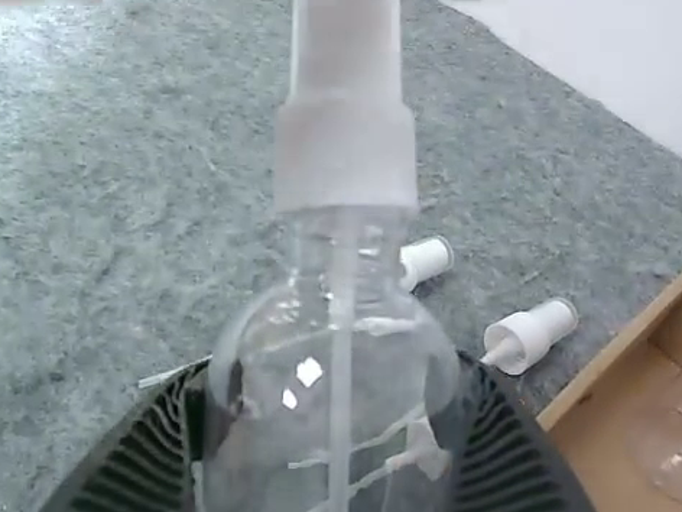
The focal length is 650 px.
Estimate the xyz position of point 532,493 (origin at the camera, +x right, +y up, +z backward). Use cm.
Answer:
(2.6, -3.2, -8.9)

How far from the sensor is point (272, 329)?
0.111 metres

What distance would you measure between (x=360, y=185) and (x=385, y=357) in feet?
0.093

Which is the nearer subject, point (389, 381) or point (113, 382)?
point (389, 381)

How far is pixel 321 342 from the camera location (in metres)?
0.106

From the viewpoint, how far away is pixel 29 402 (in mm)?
227

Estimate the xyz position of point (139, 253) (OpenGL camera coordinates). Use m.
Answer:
(-0.082, 0.001, -0.269)

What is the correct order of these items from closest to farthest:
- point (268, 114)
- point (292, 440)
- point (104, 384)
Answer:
point (292, 440) → point (104, 384) → point (268, 114)

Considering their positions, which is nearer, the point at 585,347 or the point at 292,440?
the point at 292,440

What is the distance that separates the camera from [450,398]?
110 mm

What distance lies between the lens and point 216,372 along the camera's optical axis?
11.4 cm

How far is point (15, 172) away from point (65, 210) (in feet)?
0.100

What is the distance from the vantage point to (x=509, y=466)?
9.5 centimetres

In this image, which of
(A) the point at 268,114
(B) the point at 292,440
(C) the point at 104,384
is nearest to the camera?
(B) the point at 292,440

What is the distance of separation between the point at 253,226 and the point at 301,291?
0.183 m

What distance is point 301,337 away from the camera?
0.352ft

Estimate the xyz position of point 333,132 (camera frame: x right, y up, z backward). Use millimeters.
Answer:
(-1, 20, -106)

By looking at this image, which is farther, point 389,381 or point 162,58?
point 162,58

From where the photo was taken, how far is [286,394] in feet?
0.349

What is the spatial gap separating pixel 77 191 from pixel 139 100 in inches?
2.63

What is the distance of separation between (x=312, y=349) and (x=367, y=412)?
1.3 centimetres

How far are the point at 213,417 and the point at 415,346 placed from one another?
3.6 cm

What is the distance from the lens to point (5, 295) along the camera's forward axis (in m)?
0.249
